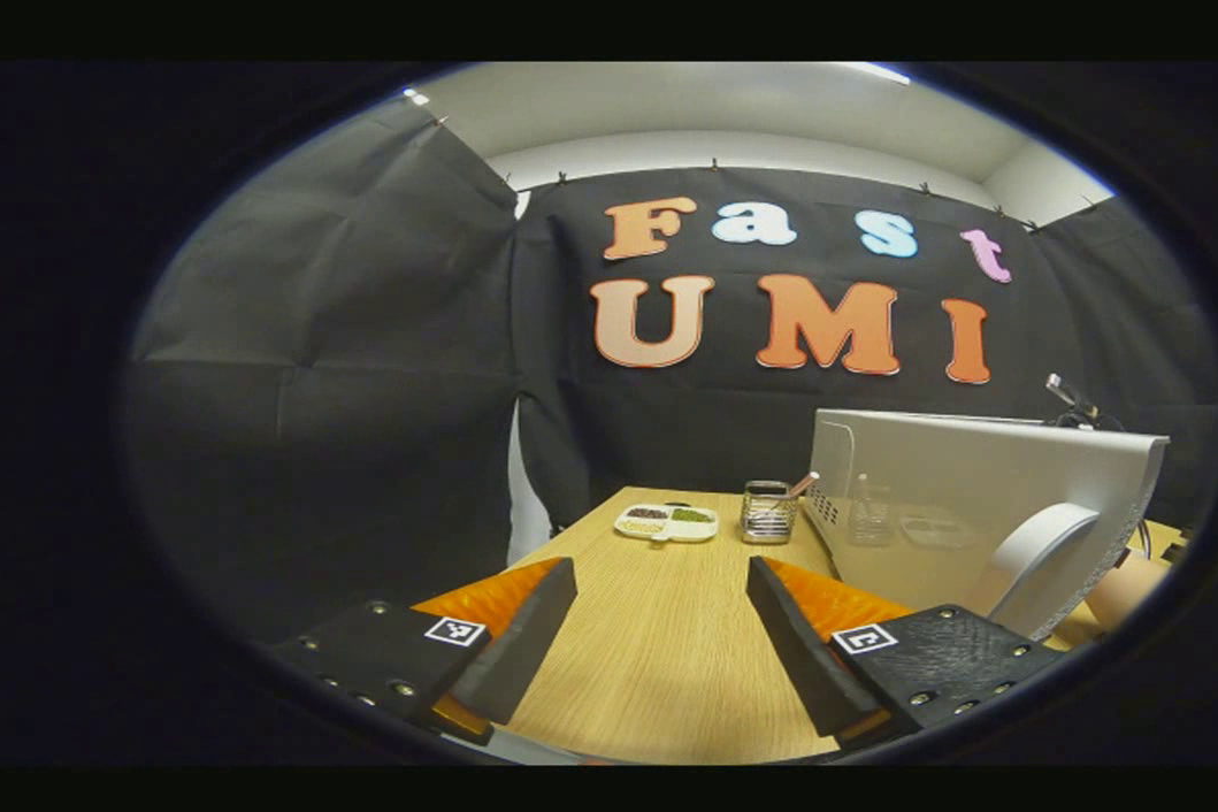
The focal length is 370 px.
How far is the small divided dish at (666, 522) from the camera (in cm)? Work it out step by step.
Physical size ~ 17.2 cm
Edge pixels: (614, 522), (718, 522)
Apparent size = 718 - 614 = 104 px
Depth = focal length * physical size / apparent size = 370 * 17.2 / 104 = 61.2 cm
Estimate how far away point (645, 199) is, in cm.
98.9
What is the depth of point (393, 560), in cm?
59.1
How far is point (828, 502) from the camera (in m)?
0.502
